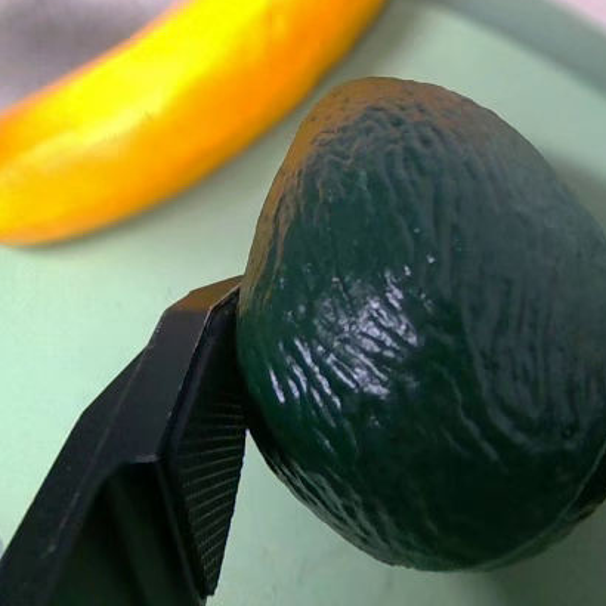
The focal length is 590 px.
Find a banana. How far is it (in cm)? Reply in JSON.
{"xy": [141, 121], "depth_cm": 13.4}
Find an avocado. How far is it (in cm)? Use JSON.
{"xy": [436, 325], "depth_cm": 6.0}
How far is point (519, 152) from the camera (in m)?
0.08
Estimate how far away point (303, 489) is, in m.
0.07
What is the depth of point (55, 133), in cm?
13.5
